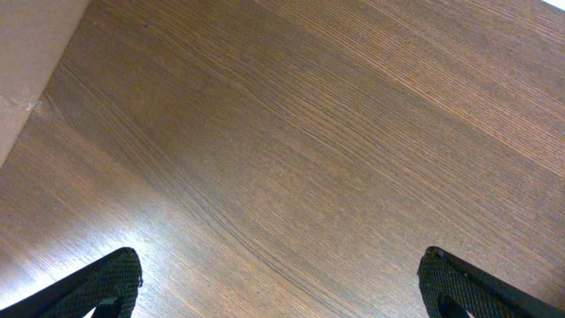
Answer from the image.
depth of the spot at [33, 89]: 16.3 inches.
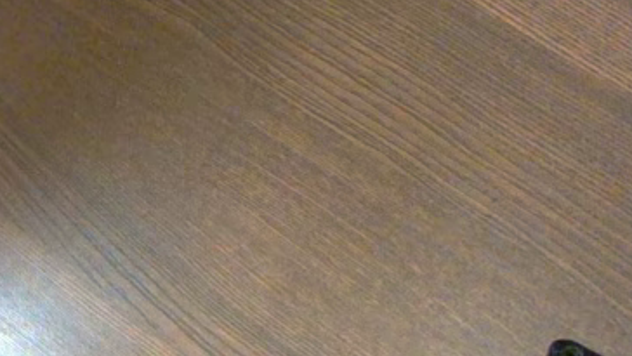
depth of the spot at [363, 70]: 13.7 inches.
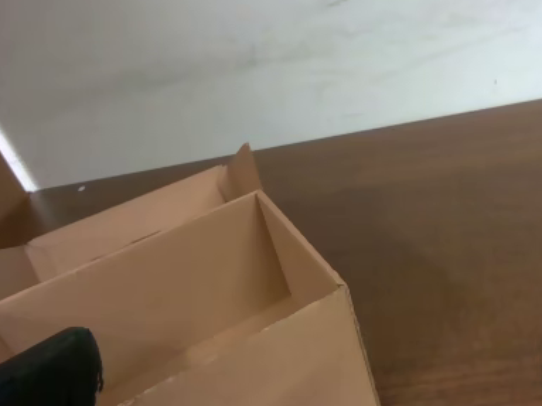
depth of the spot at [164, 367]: 14.0 inches.
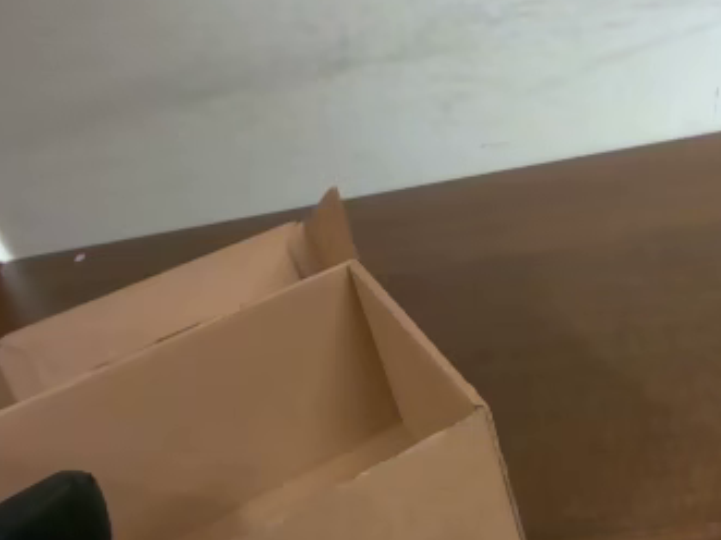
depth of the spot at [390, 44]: 23.1 inches.
